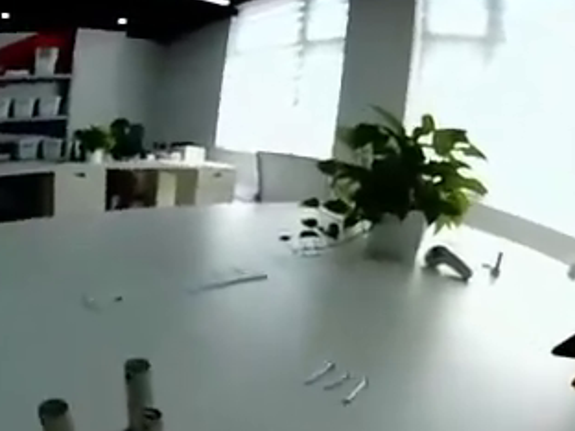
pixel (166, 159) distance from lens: 3.65 m.
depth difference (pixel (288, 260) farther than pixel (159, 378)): 0.44 m.
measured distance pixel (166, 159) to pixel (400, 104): 2.19 m.
